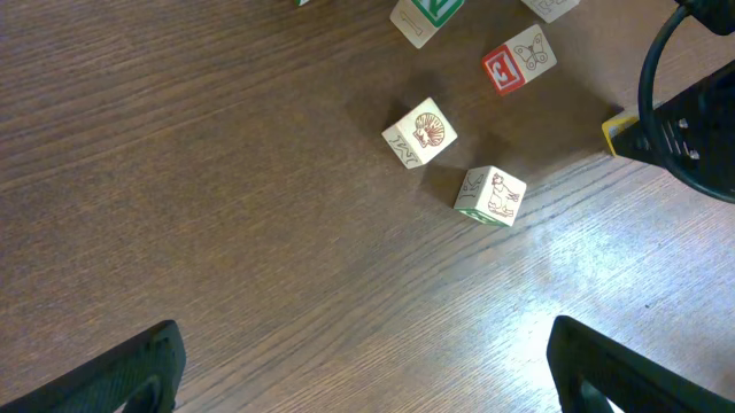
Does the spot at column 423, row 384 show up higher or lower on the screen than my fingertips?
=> Lower.
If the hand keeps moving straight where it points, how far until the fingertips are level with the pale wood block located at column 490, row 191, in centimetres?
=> 14.5
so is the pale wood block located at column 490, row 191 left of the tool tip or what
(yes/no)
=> No.
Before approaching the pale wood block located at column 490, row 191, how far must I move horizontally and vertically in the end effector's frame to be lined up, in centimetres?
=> right: 7.7 and down: 2.2
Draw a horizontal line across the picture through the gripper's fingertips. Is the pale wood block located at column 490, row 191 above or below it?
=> Above.
